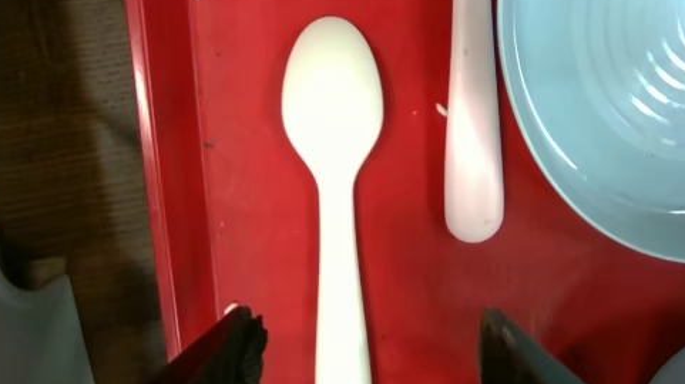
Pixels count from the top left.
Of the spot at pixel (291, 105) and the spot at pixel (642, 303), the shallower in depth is the spot at pixel (291, 105).
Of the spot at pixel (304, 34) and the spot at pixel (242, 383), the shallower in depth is the spot at pixel (242, 383).
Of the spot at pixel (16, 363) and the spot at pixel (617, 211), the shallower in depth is the spot at pixel (16, 363).
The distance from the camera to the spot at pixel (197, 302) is 17.2 cm.
